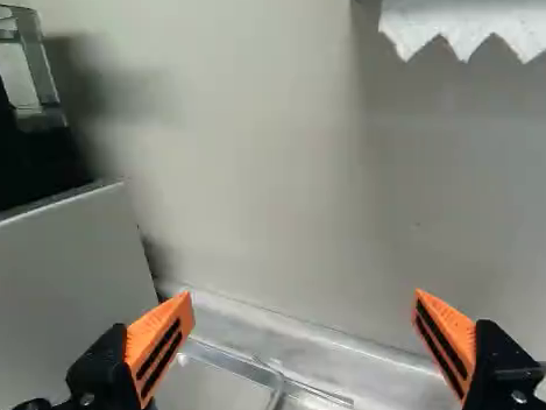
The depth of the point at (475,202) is 277 millimeters.
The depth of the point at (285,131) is 348 millimeters.
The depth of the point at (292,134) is 345 millimeters.
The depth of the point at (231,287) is 491 millimeters.
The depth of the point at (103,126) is 483 millimeters.
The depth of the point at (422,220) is 308 millimeters.
